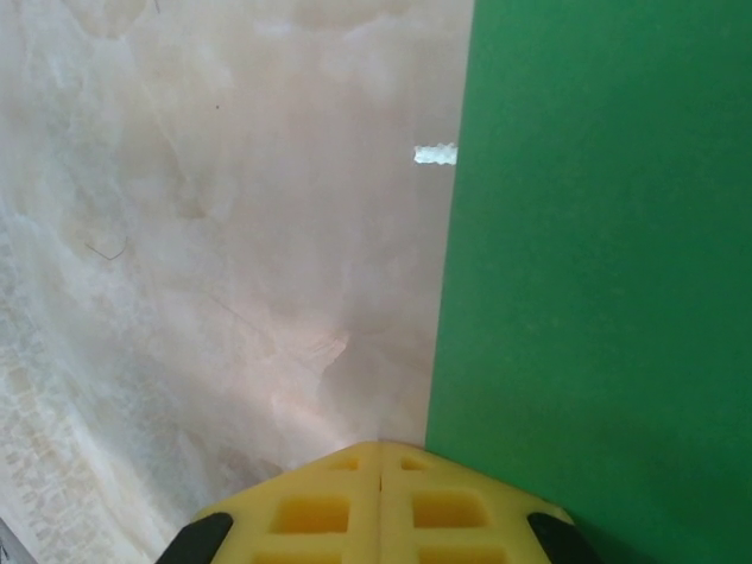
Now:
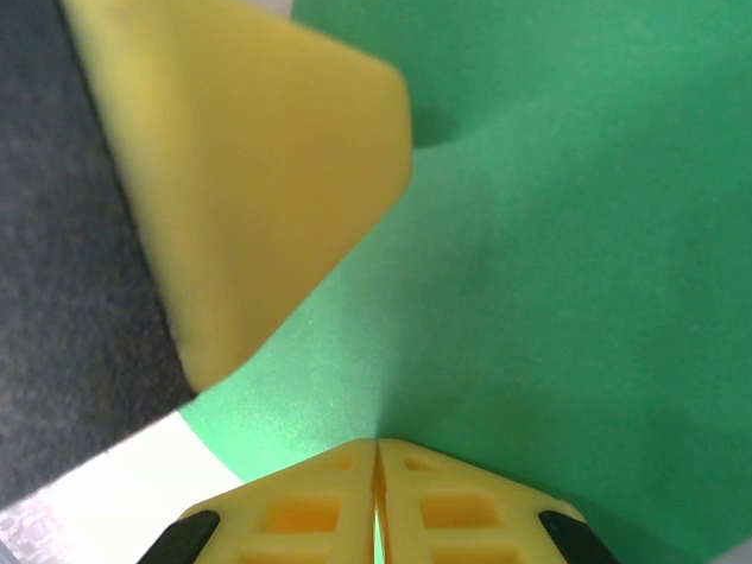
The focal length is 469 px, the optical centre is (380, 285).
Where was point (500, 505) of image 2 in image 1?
on the gripper
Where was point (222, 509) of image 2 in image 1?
on the gripper
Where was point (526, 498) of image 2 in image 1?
on the gripper
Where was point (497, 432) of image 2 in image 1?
on the gripper
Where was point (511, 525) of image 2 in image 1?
on the gripper
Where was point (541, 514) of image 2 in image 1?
on the gripper
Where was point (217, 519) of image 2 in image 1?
on the gripper
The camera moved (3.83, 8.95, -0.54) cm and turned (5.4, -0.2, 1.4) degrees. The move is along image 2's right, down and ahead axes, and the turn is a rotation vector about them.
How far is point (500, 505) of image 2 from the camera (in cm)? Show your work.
Match in image 1: it moves with the camera, so can't triangulate
Depth ≈ 6.6 cm
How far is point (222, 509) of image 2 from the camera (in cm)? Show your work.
Match in image 1: it moves with the camera, so can't triangulate
Depth ≈ 6.5 cm
